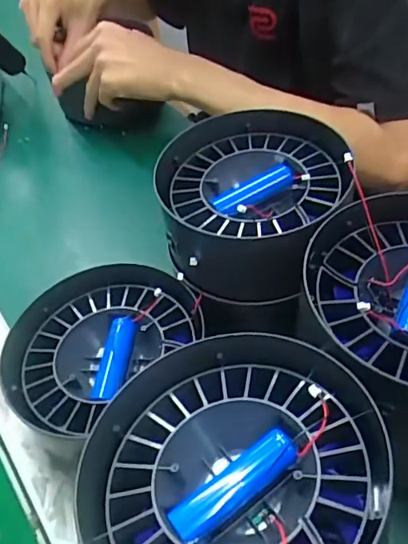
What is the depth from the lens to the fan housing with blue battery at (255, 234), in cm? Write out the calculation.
Edge pixels: (155, 190), (354, 190)
Physical size across the view ≈ 14.8 cm
Size in pixels = 354 − 155 = 199 px
Focal length ≈ 520 px
Distance from the camera = focal length × physical size ÷ size in pixels = 520 × 14.8 ÷ 199 = 38.7 cm
